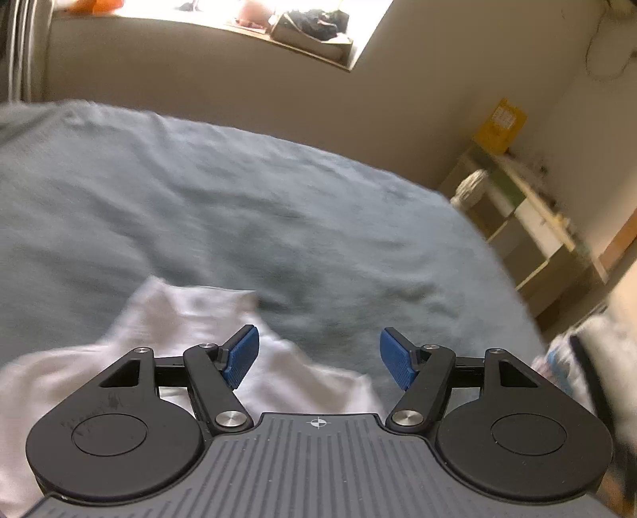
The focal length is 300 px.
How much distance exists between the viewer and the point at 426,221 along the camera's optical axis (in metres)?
0.666

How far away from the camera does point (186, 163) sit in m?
0.439

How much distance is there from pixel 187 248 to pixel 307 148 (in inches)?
16.45

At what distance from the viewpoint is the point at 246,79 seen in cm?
101.7

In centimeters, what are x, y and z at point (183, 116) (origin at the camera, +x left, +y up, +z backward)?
(58.3, 62.4, -105.4)

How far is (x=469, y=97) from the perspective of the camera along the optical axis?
1.201 meters

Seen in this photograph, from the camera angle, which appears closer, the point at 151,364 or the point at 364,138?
the point at 151,364

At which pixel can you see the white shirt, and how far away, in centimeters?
[167, 342], 24.7 centimeters

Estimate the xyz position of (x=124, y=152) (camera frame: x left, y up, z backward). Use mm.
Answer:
(329, 187, -395)

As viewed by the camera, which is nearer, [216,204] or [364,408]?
[364,408]

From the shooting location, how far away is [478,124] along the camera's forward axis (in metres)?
1.317

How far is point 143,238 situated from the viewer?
31.6 centimetres

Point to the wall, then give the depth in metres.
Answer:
(239, 92), 1.052 metres

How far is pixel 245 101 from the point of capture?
1.087 metres

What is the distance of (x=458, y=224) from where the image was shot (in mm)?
754

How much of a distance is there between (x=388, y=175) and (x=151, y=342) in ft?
2.230

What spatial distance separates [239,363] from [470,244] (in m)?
0.738

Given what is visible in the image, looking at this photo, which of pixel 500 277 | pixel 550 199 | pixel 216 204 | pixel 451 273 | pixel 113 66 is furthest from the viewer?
pixel 550 199

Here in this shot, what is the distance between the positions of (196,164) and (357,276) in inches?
12.58

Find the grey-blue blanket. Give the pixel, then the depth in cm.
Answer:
[239,207], 42.6 cm
